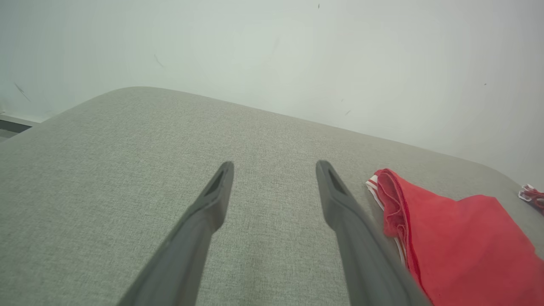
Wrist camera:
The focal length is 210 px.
Input: I want to know how far the spot at x=59, y=23 is from the camera. I need it in cm. Digits only.
Output: 50.5
Input: Is the spot at x=190, y=12 nearer than 80 cm to the camera or not? Yes or no?
Output: yes
Input: Looking at this photo, what's the depth of the spot at x=352, y=157 (cm)? Digits only.
Output: 35.5
